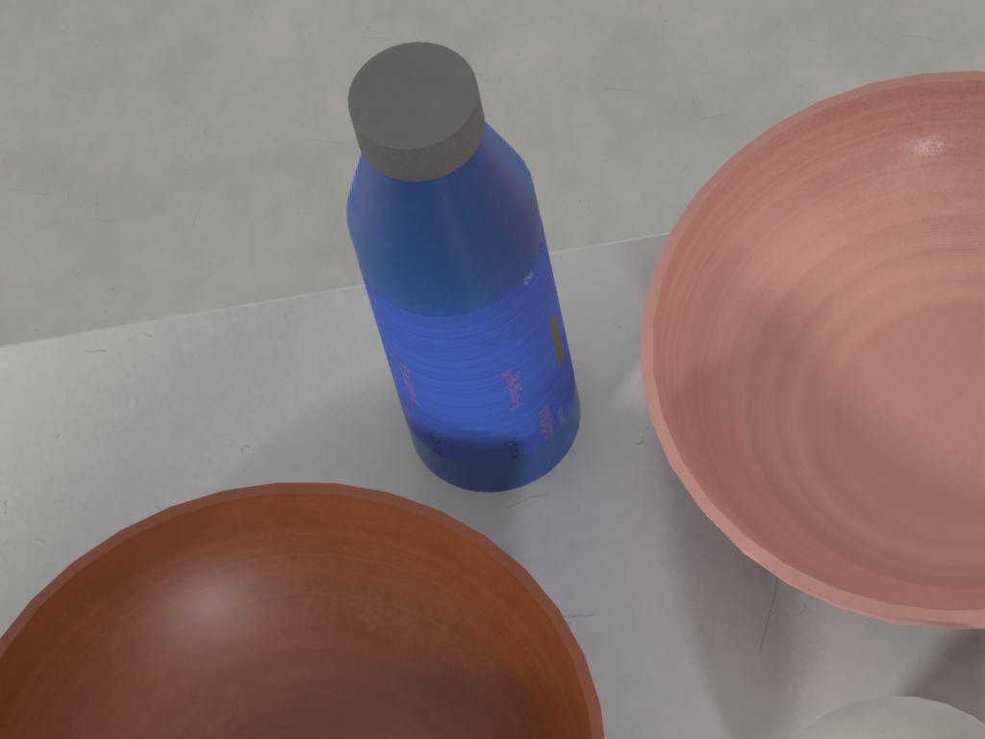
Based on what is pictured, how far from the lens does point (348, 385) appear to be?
0.912 meters

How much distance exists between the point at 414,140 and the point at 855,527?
0.172 metres

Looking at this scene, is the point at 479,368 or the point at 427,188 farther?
the point at 479,368

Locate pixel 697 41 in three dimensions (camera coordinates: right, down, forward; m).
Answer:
(0.113, -0.180, 1.869)

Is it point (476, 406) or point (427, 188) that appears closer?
point (427, 188)

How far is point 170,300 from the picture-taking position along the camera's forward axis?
182.6cm

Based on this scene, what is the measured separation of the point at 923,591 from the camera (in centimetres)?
84.4

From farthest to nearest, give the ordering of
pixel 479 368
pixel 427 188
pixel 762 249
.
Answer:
1. pixel 762 249
2. pixel 479 368
3. pixel 427 188

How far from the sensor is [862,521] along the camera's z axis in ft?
2.840

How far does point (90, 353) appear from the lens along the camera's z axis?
36.52 inches

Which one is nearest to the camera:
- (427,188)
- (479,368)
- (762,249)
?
(427,188)

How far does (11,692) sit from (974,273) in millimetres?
275

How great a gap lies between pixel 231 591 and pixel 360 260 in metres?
0.098

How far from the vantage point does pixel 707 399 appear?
873 mm

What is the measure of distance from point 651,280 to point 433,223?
0.094 meters

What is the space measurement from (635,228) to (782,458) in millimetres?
941

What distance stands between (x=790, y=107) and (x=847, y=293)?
949 mm

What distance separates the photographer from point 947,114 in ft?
2.932

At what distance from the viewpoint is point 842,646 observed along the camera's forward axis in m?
0.853

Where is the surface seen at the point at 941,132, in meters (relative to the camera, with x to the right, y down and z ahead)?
(0.118, -0.063, 0.896)

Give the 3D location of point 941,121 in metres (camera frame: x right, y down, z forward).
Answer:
(0.118, -0.065, 0.895)

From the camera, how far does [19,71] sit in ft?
6.296

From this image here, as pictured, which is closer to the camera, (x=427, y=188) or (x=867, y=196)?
(x=427, y=188)
